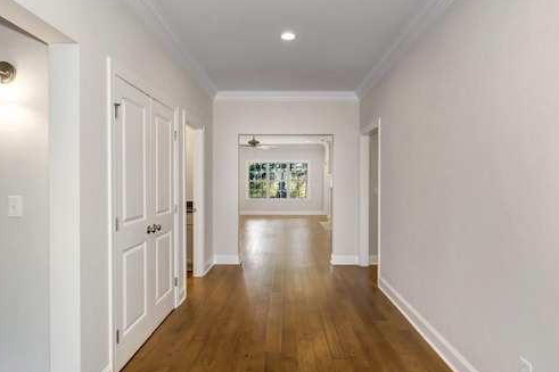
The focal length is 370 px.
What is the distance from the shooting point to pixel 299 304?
154 inches

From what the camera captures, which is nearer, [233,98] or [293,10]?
[293,10]

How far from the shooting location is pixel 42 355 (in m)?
2.16

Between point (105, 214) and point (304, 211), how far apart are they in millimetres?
11958

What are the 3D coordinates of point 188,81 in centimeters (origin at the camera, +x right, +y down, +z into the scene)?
(-104, -119, 427)

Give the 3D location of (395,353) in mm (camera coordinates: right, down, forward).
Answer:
(878, 1264, 2822)

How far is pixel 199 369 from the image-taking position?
2588 millimetres

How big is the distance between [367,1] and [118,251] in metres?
2.56

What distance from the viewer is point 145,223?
297cm

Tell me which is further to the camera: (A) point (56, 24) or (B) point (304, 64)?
(B) point (304, 64)

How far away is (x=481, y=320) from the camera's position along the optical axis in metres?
2.21

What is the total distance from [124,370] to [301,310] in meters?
1.73

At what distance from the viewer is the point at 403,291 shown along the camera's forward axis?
368 cm

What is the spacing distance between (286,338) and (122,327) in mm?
1272

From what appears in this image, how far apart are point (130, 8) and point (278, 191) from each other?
1169cm

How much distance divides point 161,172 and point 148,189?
1.21 feet

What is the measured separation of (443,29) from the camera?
9.04 ft

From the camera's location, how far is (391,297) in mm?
4056

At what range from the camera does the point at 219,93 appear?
222 inches

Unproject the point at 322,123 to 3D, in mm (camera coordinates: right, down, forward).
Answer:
(663, -957, 5713)

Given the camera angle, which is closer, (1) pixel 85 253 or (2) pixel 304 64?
(1) pixel 85 253

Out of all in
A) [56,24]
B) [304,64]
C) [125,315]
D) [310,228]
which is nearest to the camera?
[56,24]

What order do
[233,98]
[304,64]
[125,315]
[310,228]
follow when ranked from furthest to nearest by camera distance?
[310,228]
[233,98]
[304,64]
[125,315]
